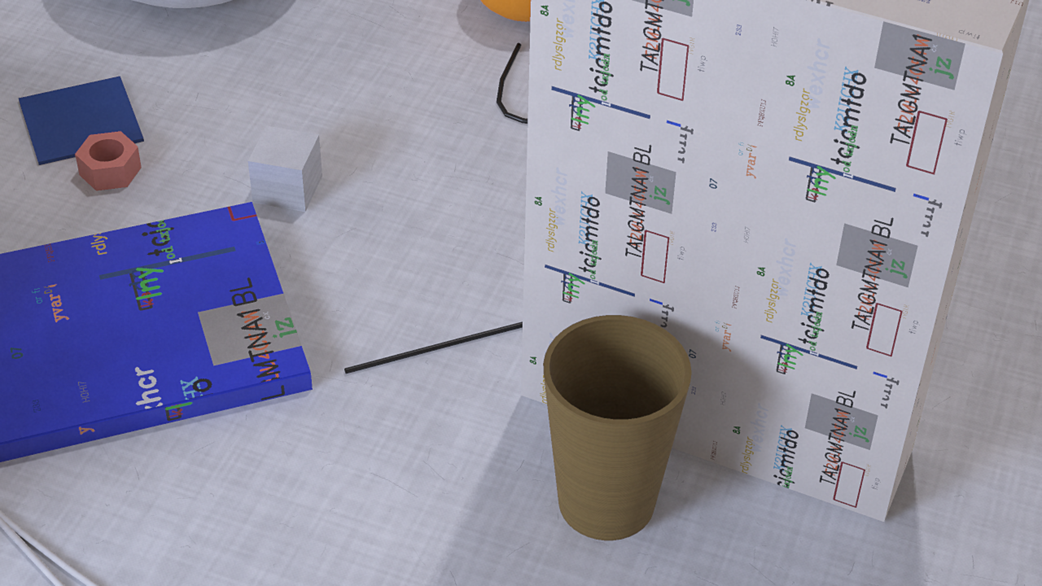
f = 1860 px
| distance camera to the cup at (606,452) | 87 centimetres |
| the spot at pixel (628,505) distance to camera | 91 centimetres |
| the spot at pixel (615,172) depth from viewpoint | 86 centimetres |
| estimated depth of the nut at (107,151) | 112 centimetres |
| the tile at (77,117) minus the spot at pixel (650,455) depth | 27 centimetres |
| the spot at pixel (978,226) range from camera | 110 centimetres |
